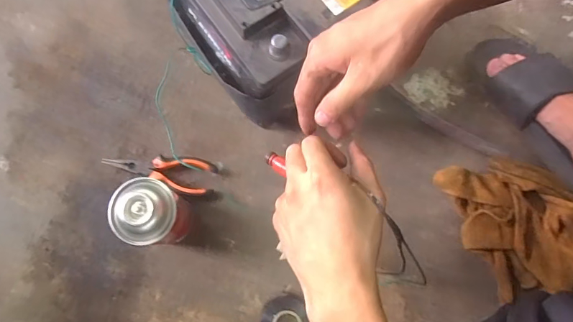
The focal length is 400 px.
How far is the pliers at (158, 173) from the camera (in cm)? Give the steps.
Edge pixels: (102, 163), (212, 188)
True span across the line of sight: about 16.0 cm
Span in pixels = sqrt((212 - 102)^2 + (188 - 163)^2) = 113 px
Distance from the camera = focal length * true span / span in pixels = 400 * 16.0 / 113 = 56.6 cm
